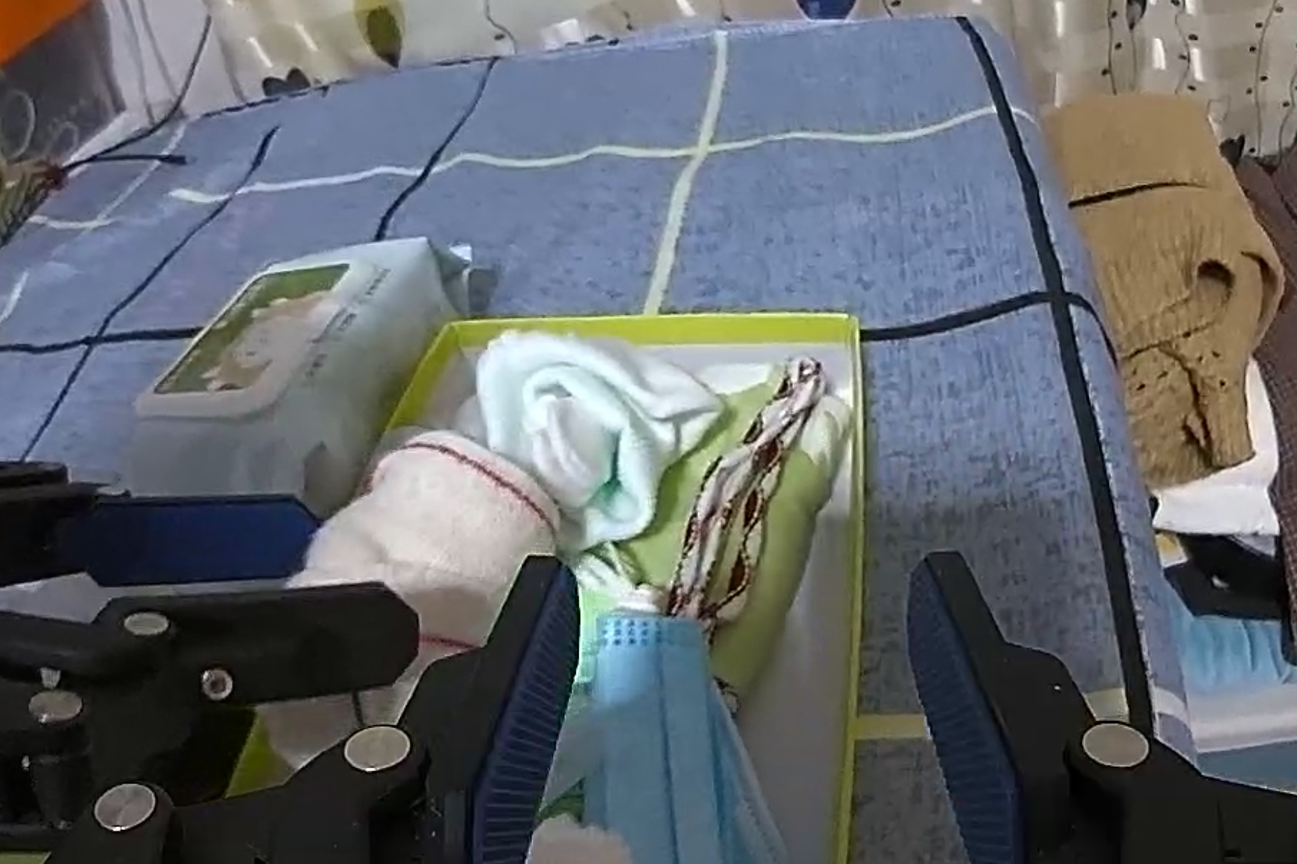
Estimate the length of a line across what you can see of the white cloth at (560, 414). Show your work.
Actual size ≈ 6.1 cm
Endpoints: (478, 363), (662, 477)
Size in pixels = √((662 - 478)² + (477 - 363)²) = 216 px
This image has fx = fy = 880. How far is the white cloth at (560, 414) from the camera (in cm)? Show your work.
Distance = focal length · actual size / size in pixels = 880 · 6.1 / 216 = 24.9 cm
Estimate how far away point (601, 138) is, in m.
0.49
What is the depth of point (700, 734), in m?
0.18
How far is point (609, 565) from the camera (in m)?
0.21
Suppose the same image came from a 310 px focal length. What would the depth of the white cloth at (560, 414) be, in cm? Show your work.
Distance = focal length · actual size / size in pixels = 310 · 6.1 / 216 = 8.8 cm
